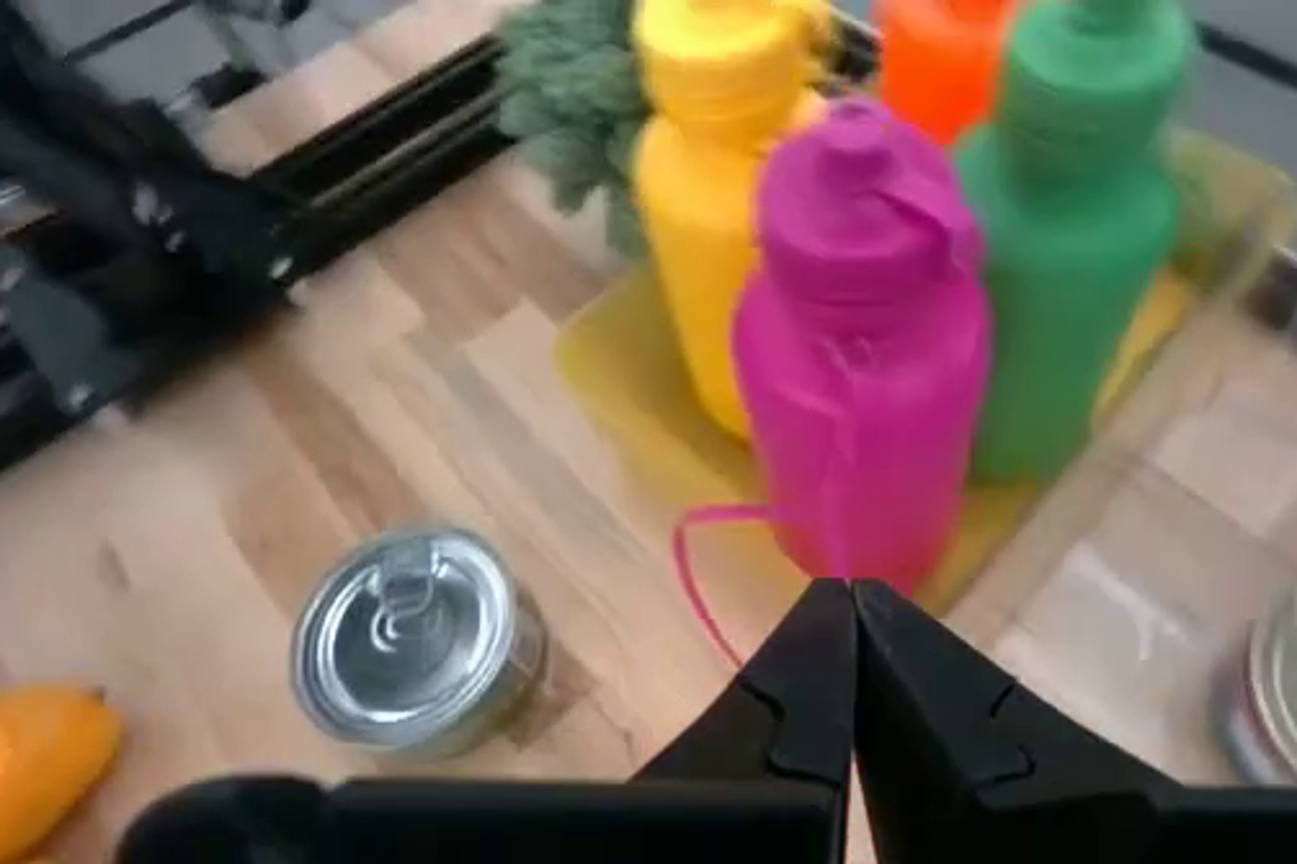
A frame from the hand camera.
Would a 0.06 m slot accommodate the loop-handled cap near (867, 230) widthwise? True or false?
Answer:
True.
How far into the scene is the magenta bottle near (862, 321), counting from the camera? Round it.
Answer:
0.20 m.
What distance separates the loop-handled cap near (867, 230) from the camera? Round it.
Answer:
0.18 m.
